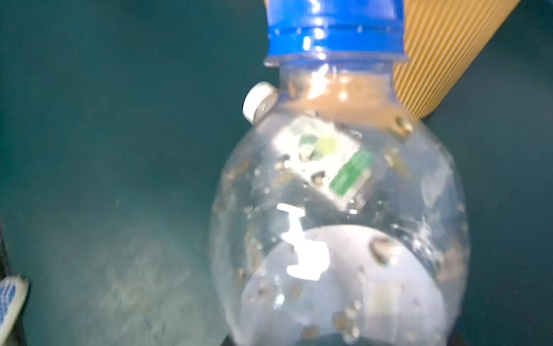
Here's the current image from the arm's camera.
Distance of point (x=112, y=32) from the lens? Answer in a sentence.
Answer: That's 42.9 centimetres.
farther from camera: point (x=549, y=210) than point (x=116, y=115)? Yes or no?
Answer: no
Estimate the camera's range to point (x=17, y=76). Answer in a sentence.
Answer: That's 42.0 centimetres.
How much is the distance from point (x=112, y=32) to point (x=116, y=115)? Tell me briefly.
Answer: Around 12.9 centimetres.
Find out if point (x=470, y=13) is farther than 7 centimetres from the camera
Yes or no?
Answer: yes
Work out how far point (x=146, y=260) is from the camera's viewpoint. Answer in a sentence.
Answer: The camera is 31.7 centimetres from point (x=146, y=260).
Let me know the depth of point (x=202, y=123). Tell me briefly.
Answer: Around 36.0 centimetres.
